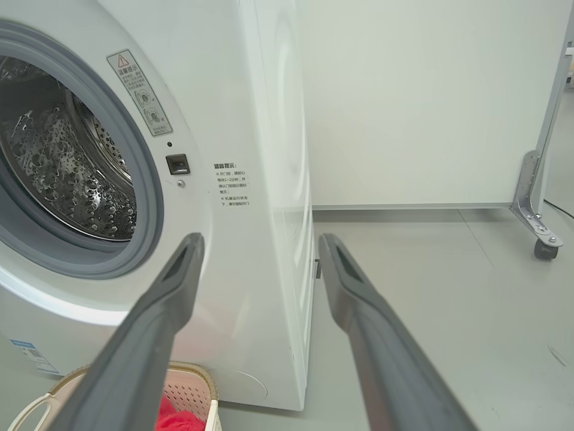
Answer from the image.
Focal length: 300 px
Of the spot at pixel (210, 136) and the spot at pixel (521, 388), the one farther from the camera is the spot at pixel (521, 388).
The picture puts the spot at pixel (54, 219) at a depth of 38.4 centimetres.
The Euclidean distance from the spot at pixel (54, 219) to the spot at pixel (39, 282) measures 9.1 centimetres.
Of the spot at pixel (435, 107) and the spot at pixel (278, 258), the camera is closer to the spot at pixel (278, 258).
